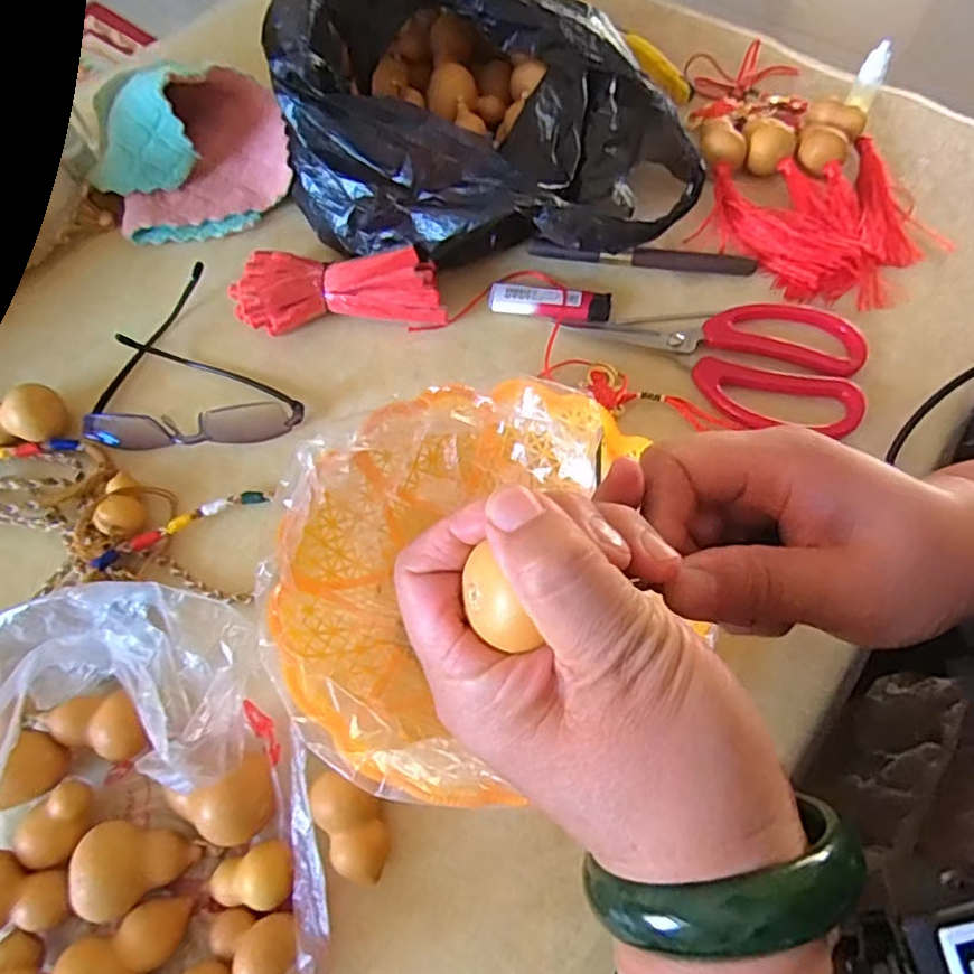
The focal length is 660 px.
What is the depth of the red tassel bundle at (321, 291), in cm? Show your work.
Edges: (228, 294), (438, 290)
Physical span parallel to the image plane ≈ 14.0 cm
Span in the image = √((438 - 228)² + (294 - 290)²) = 210 px
Depth = focal length · physical span / span in the image = 660 · 14.0 / 210 = 44.0 cm
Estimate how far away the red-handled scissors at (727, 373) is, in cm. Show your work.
Edges: (576, 327), (866, 361)
Physical span parallel to the image plane ≈ 18.5 cm
Span in the image = √((866 - 576)² + (361 - 327)²) = 292 px
Depth = focal length · physical span / span in the image = 660 · 18.5 / 292 = 41.8 cm
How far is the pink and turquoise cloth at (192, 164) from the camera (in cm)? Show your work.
Edges: (91, 174), (292, 174)
Physical span parallel to the image plane ≈ 14.3 cm
Span in the image = 292 - 91 = 201 px
Depth = focal length · physical span / span in the image = 660 · 14.3 / 201 = 47.0 cm
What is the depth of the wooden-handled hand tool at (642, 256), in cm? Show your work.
Edges: (527, 247), (758, 267)
Physical span parallel to the image plane ≈ 16.0 cm
Span in the image = √((758 - 527)² + (267 - 247)²) = 232 px
Depth = focal length · physical span / span in the image = 660 · 16.0 / 232 = 45.5 cm
